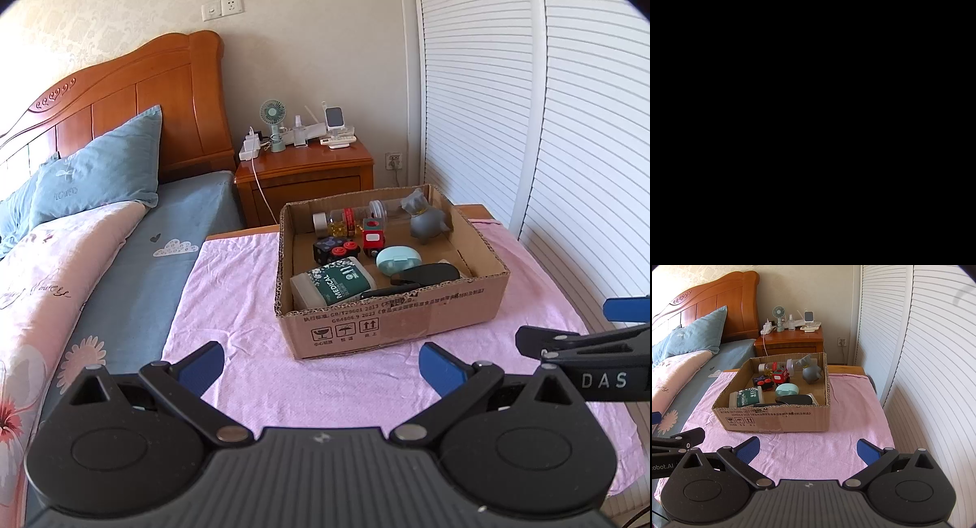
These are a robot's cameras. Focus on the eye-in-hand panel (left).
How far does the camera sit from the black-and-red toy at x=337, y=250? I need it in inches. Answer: Maybe 15.5 in.
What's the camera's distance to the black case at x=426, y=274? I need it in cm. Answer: It's about 34.6 cm away.
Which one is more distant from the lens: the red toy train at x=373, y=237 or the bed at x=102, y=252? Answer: The bed is more distant.
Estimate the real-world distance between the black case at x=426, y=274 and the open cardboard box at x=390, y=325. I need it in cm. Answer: approx 9.0 cm
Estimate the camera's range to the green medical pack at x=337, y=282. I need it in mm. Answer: I'd estimate 329 mm.
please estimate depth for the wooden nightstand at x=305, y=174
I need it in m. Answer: About 0.958 m.
